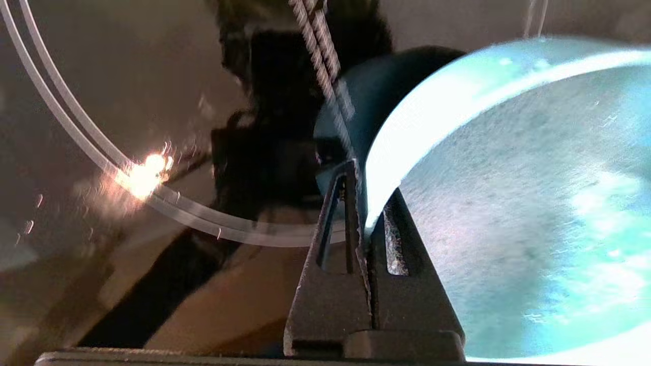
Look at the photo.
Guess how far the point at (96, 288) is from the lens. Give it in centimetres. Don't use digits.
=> fifteen centimetres
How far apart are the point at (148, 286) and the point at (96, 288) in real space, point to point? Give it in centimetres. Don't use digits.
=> two centimetres
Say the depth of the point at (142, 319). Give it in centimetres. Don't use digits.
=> sixteen centimetres
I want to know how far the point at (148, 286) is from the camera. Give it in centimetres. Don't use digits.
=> sixteen centimetres
